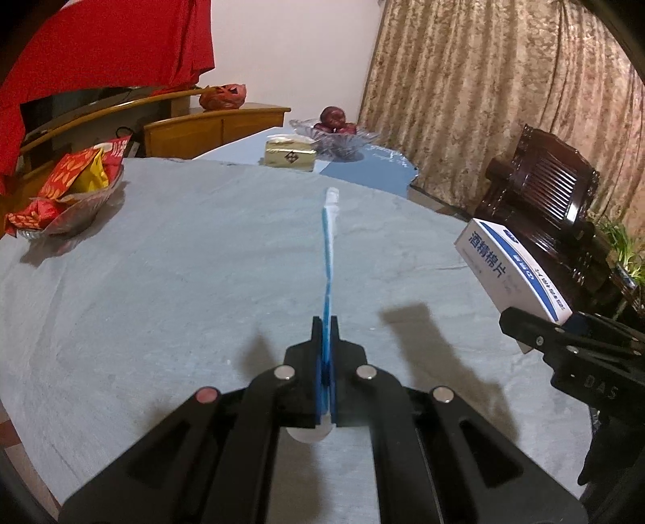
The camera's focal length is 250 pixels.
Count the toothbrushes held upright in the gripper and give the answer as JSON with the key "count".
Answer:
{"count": 1}
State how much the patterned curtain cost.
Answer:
I can't tell the curtain's price from a photo.
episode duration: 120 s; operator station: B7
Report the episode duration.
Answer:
120 s
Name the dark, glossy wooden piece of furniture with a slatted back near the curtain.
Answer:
A wooden chair
For this image, determine the depth of the fruit bowl seen at (335, 138).
Answer:
23.7 in
How far back from the lens is the grey tablecloth seen at (182, 282)?
Answer:
9.6 in
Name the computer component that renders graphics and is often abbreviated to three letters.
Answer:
The GPU (graphics processing unit)
